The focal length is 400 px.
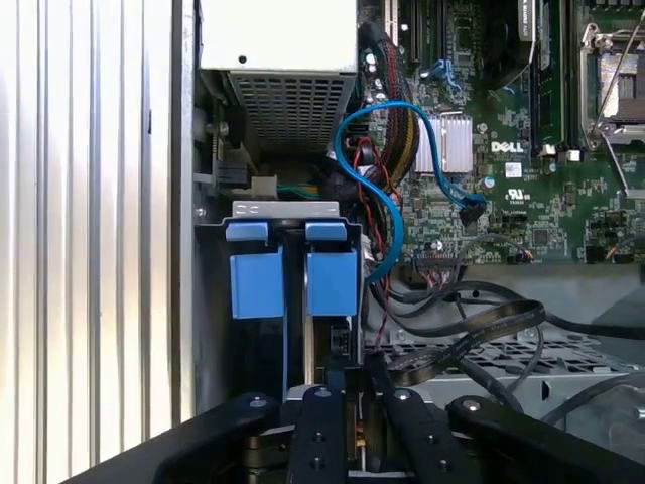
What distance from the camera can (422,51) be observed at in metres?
0.309

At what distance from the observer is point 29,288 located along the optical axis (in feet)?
0.985

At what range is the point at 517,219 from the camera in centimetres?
31.2

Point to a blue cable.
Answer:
(391, 104)

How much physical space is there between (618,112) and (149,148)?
1.243 ft

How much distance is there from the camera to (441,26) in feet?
1.014

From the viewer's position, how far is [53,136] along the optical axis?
12.01 inches

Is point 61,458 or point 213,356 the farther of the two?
point 61,458

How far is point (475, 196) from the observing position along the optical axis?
1.015 feet

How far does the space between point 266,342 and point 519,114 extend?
267mm

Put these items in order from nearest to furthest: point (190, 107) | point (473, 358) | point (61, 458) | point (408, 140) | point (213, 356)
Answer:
point (190, 107) < point (213, 356) < point (408, 140) < point (473, 358) < point (61, 458)

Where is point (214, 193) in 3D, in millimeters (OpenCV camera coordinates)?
(-49, -25, 180)

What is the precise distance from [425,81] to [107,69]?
250mm

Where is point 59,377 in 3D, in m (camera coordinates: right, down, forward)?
(-0.199, 0.099, 0.300)

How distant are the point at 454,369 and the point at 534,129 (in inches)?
8.00

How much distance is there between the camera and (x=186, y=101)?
15.2cm

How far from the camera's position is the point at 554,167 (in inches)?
12.36

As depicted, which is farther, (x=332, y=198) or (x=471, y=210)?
(x=471, y=210)
